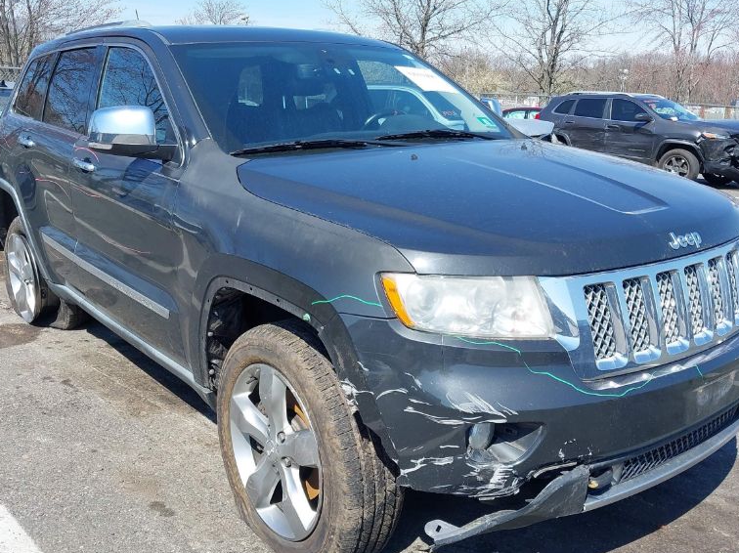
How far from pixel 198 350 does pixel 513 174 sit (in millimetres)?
1388

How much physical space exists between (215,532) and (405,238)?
1.45 meters

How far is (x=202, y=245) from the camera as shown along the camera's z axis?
3.02 m

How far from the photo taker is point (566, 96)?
646 inches

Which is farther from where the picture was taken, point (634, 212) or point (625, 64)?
point (625, 64)

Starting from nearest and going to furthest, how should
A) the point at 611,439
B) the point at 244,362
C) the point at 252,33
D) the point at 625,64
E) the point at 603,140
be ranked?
1. the point at 611,439
2. the point at 244,362
3. the point at 252,33
4. the point at 603,140
5. the point at 625,64

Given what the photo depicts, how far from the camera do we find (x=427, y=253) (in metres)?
2.30

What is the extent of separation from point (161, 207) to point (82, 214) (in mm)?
1004

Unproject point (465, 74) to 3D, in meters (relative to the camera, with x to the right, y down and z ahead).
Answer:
(3.19, -6.68, 26.72)

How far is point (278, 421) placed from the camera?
2.76 metres

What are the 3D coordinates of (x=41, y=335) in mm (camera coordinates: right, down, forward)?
(-2187, 394, 5439)

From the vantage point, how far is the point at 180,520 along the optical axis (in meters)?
3.16

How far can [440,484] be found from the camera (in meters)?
2.32

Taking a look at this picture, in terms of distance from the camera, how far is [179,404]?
14.0ft

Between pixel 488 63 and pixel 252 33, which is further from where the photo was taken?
pixel 488 63

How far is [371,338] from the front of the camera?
7.62ft

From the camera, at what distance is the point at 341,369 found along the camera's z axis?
2414 mm

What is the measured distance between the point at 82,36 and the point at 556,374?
3.50m

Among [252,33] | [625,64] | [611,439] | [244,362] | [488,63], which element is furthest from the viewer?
[625,64]

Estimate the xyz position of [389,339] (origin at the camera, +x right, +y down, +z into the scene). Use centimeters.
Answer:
(6, 18, 229)

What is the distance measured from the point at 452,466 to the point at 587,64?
87.6 feet

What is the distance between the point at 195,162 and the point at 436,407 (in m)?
1.52

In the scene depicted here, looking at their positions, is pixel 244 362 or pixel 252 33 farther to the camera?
pixel 252 33
